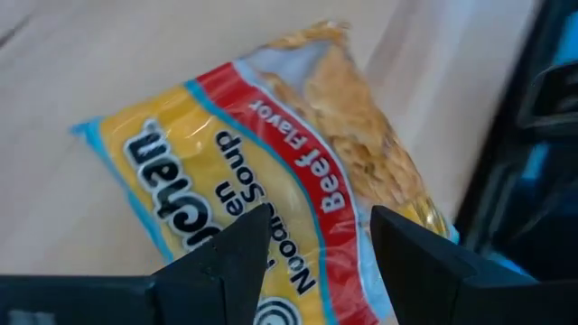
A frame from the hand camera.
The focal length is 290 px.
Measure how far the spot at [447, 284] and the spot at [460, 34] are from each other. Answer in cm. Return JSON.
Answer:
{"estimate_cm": 16.4}
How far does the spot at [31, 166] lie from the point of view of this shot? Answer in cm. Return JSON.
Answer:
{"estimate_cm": 11.4}
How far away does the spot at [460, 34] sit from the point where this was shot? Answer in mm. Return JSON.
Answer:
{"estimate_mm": 171}
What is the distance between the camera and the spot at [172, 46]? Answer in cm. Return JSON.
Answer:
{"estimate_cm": 12.9}
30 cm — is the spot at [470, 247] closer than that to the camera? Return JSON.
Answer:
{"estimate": true}
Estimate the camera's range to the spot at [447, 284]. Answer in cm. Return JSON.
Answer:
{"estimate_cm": 6.1}
